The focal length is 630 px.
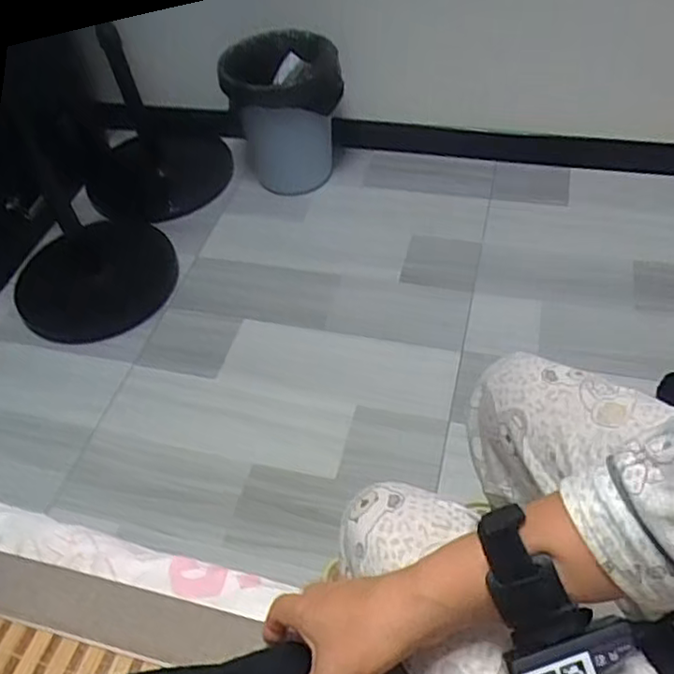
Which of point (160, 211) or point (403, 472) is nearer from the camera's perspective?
point (403, 472)

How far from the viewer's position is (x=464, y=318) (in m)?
1.221

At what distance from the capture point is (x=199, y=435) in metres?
1.081

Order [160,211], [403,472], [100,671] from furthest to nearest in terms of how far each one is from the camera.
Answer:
[160,211], [403,472], [100,671]

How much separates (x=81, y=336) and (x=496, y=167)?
3.320 ft

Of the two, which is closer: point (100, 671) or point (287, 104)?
point (100, 671)

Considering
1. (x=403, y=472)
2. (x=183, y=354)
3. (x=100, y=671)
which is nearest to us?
(x=100, y=671)

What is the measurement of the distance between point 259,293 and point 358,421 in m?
0.370

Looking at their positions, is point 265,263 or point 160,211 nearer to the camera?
point 265,263

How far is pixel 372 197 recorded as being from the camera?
1.464m

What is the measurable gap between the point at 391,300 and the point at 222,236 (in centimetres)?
43.0

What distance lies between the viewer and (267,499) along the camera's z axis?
100.4 cm

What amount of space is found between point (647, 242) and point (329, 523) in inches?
35.42

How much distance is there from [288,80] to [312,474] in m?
0.824

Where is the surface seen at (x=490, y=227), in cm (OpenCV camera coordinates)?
(33.8, -24.3, 139.0)

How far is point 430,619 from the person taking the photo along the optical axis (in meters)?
0.338

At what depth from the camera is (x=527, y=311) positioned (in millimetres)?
1213

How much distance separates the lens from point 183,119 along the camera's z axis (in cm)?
155.6

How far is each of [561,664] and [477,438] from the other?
250 mm

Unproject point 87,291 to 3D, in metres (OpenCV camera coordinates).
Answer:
(-0.493, -0.090, 1.244)

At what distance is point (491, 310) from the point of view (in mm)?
1239

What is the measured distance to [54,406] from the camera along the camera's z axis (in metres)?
1.145

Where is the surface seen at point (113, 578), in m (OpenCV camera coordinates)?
(-0.178, 0.193, 0.503)
